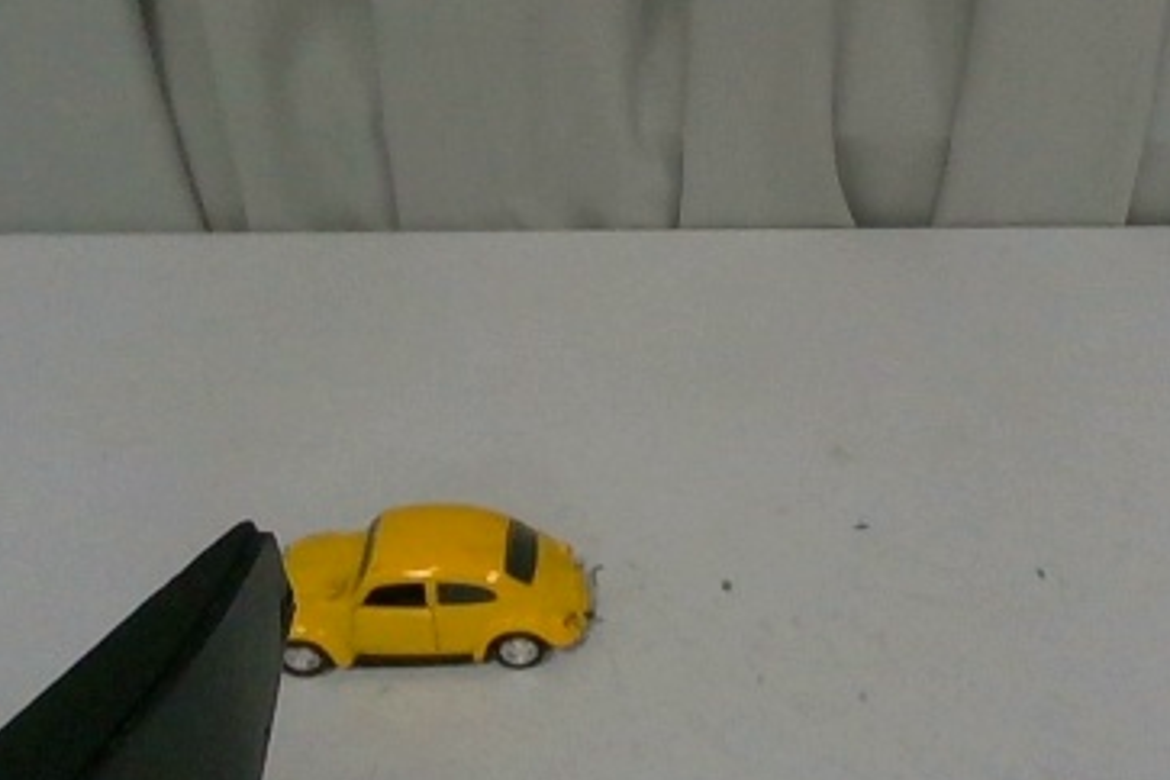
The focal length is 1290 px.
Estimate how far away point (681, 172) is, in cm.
59.8
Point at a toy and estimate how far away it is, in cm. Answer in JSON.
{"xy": [436, 588], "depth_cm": 37.9}
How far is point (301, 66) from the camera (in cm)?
58.3
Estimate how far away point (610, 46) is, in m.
0.572
